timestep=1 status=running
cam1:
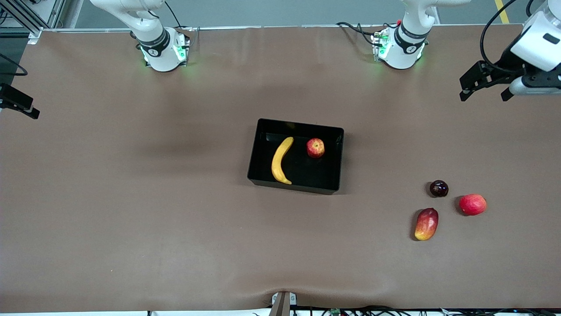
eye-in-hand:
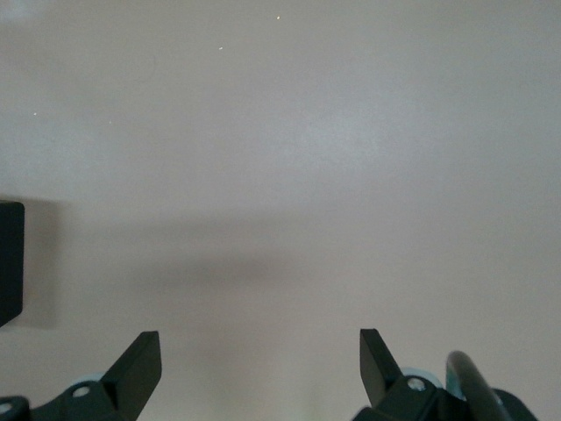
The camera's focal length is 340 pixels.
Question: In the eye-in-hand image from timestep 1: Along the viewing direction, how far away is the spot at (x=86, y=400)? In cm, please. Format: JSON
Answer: {"answer_cm": 10.0}

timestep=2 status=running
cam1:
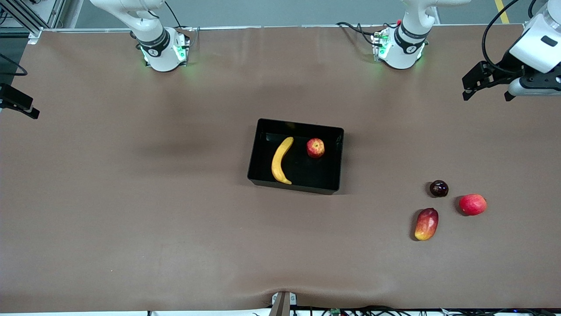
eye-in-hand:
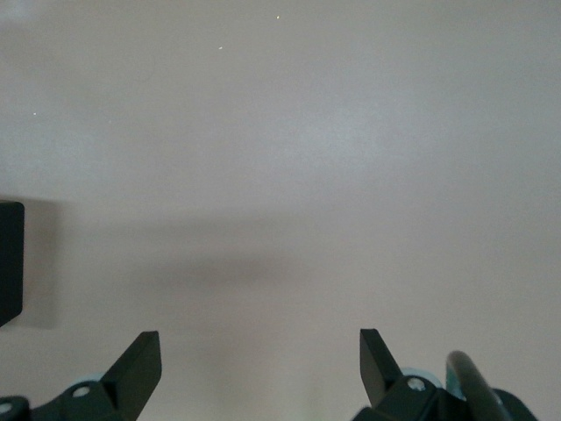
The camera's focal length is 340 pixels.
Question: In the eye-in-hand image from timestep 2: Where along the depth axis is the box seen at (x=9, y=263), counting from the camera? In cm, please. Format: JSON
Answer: {"answer_cm": 60.3}

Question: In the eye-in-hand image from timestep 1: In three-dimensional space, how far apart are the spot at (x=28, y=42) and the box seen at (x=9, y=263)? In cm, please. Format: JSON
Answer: {"answer_cm": 39.5}

